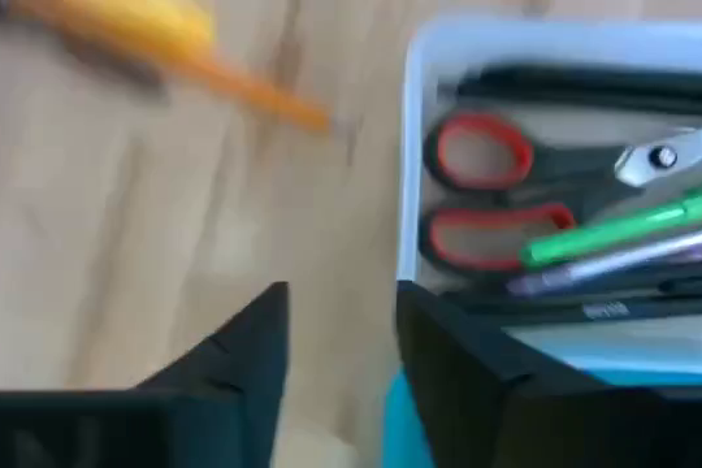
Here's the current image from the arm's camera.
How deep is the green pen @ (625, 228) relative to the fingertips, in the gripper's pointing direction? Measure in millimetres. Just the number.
74

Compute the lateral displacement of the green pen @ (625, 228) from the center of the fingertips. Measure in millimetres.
124 right

